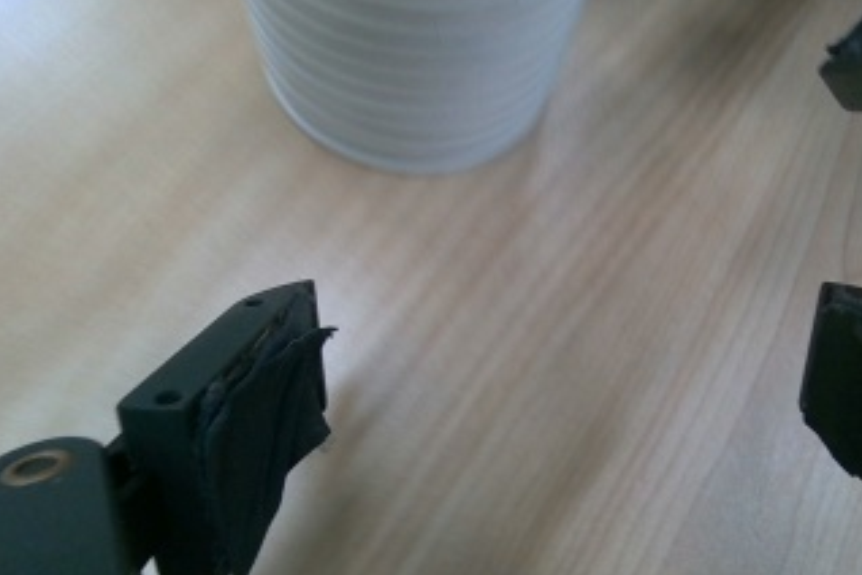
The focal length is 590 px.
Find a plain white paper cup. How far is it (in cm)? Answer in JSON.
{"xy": [410, 63], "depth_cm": 10.6}
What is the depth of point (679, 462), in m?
0.124
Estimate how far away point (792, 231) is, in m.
0.147
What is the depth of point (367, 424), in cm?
11.8
